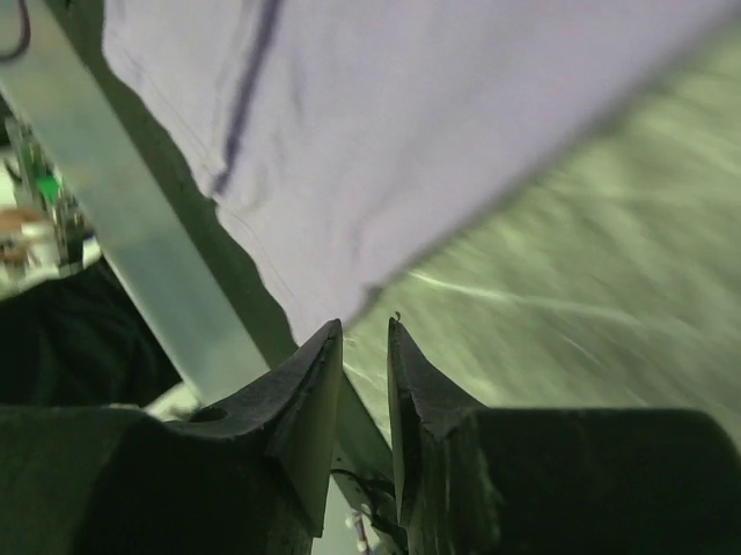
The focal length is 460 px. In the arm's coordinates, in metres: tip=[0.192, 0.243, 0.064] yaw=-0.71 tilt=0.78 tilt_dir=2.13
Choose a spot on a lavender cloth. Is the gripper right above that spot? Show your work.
Lavender cloth: pixel (349, 130)
Going straight down, the gripper lands at: (459, 262)
Gap right in the picture ≈ -0.059 m
Gap up in the picture ≈ 0.039 m
Picture right, in the arm's axes = (cos(yaw), sin(yaw)) = (cos(-0.71), sin(-0.71)) = (0.758, -0.652)
Picture up, in the arm's axes = (-sin(yaw), cos(yaw)) = (0.652, 0.758)
Move = gap right · picture right + gap up · picture up = -0.059 · (0.758, -0.652) + 0.039 · (0.652, 0.758) = (-0.019, 0.068) m
New position = tip + move = (0.192, 0.243) + (-0.019, 0.068) = (0.173, 0.311) m
Distance to move = √((-0.019)² + 0.068²) = 0.071 m
Lined up (within 0.02 m)? 0.071 ≥ 0.02, so no
